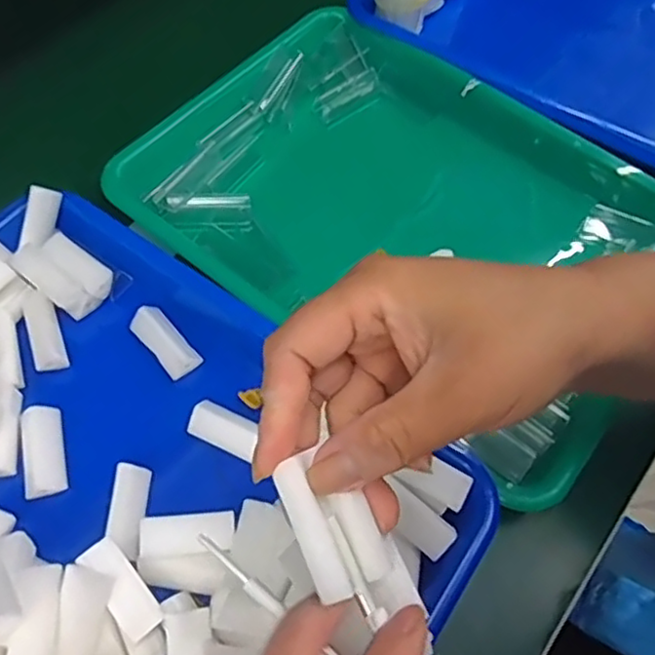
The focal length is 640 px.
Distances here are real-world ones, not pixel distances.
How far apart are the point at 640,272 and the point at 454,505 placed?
0.474 ft

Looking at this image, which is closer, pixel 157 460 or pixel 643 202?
pixel 157 460

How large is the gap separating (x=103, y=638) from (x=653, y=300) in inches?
10.40

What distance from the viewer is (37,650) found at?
262mm

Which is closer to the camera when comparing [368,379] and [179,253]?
[368,379]

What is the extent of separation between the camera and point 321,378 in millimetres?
225

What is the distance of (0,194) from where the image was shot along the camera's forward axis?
2018 millimetres

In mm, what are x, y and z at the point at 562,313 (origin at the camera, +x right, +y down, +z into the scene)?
(75, -5, 209)

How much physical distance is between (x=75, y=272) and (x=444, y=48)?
41.5cm

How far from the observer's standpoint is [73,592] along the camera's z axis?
0.277m

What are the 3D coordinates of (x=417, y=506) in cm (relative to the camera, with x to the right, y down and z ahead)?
(4.4, 8.7, 31.9)

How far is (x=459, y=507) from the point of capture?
319mm

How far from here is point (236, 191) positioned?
0.424 m

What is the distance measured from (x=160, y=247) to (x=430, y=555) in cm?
22.8

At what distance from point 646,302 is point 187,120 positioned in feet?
1.096

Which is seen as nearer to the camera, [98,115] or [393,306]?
[393,306]

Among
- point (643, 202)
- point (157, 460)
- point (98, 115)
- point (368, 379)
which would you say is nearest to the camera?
point (368, 379)

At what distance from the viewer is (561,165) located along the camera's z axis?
18.01 inches

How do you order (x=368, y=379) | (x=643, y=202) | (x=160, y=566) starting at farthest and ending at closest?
(x=643, y=202)
(x=160, y=566)
(x=368, y=379)

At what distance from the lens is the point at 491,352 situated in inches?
7.78

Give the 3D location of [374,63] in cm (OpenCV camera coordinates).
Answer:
(3.6, -20.1, 48.8)

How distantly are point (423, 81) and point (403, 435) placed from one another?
0.358 m

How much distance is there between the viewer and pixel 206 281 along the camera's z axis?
37.5 cm
